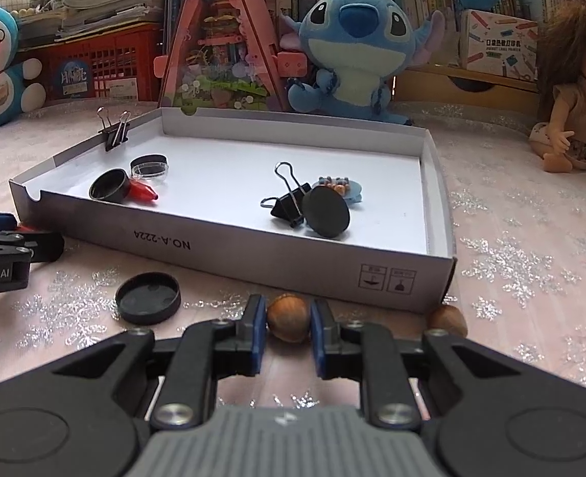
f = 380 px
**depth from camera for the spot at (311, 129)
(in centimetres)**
Somewhere near 37.4 centimetres.

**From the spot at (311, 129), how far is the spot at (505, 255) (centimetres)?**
They're about 22.8 centimetres apart.

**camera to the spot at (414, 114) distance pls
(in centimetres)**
Depth: 49.5 centimetres.

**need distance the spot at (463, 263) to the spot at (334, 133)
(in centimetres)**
That's roughly 20.4 centimetres.

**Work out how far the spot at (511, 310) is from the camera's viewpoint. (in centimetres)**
Roughly 18.1 centimetres from the viewpoint.

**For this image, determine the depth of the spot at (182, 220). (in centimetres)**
I'd say 18.7 centimetres.

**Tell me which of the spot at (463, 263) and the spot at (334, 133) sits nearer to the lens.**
The spot at (463, 263) is the nearer one.

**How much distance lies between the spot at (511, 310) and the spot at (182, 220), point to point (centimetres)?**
Close to 18.2 centimetres.

